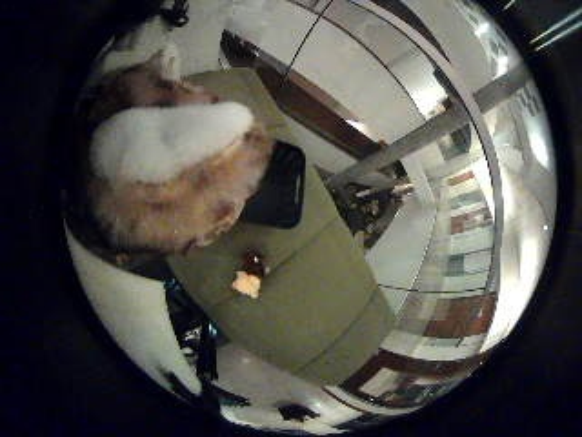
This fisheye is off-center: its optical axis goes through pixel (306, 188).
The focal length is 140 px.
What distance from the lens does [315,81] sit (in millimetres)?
3101

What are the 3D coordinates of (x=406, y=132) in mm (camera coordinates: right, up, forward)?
(3251, 1766, 3565)

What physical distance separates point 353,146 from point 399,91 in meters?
2.619

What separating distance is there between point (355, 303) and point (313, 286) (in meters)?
0.318

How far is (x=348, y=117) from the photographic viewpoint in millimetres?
4148

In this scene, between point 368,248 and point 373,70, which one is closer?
point 373,70

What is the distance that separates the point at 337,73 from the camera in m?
2.787

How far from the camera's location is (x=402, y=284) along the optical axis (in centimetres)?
175.3

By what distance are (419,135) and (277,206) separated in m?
4.577

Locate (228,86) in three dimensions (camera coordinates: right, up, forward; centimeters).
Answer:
(-46.1, 59.1, 61.0)

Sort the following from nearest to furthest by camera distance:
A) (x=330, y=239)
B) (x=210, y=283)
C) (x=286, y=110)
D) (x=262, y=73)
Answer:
(x=210, y=283) < (x=330, y=239) < (x=262, y=73) < (x=286, y=110)

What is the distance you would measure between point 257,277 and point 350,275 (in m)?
0.499

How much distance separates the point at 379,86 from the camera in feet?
9.035

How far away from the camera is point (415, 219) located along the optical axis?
11.345ft

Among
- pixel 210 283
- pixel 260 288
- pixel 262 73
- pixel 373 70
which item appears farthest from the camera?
pixel 262 73

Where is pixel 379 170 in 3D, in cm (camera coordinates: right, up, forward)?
(341.5, 76.2, 585.1)

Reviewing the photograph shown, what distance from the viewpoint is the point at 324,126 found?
4.655 m

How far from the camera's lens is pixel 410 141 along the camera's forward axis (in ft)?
11.164

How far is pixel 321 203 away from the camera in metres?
0.675

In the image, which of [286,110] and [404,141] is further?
[286,110]

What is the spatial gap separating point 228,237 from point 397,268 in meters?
3.248

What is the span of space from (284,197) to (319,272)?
0.376 metres

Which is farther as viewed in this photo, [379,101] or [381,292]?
[379,101]
